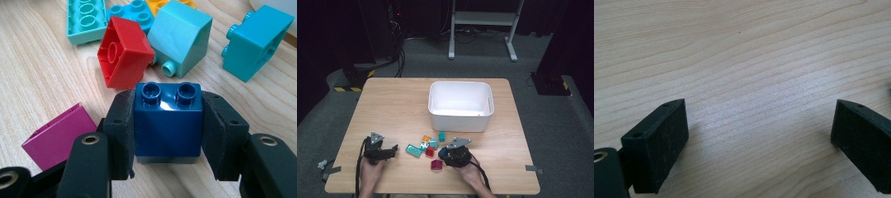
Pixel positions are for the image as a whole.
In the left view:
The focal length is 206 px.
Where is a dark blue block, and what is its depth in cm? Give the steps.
Location: (168, 123)
Opposite edges: (168, 83), (168, 162)
Size in the image = 162 − 83 = 79 px
Real size ≈ 3.7 cm
Distance = focal length × real size ÷ size in the image = 206 × 3.7 ÷ 79 = 9.6 cm
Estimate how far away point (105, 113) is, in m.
0.130
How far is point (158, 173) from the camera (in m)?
0.108
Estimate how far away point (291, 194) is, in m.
0.048
